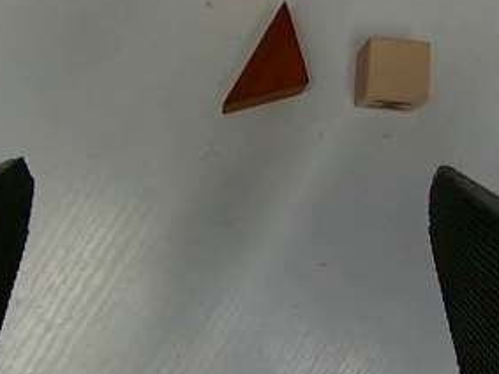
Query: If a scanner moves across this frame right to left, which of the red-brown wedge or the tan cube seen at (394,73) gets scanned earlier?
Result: the tan cube
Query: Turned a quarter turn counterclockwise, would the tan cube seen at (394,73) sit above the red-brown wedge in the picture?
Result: yes
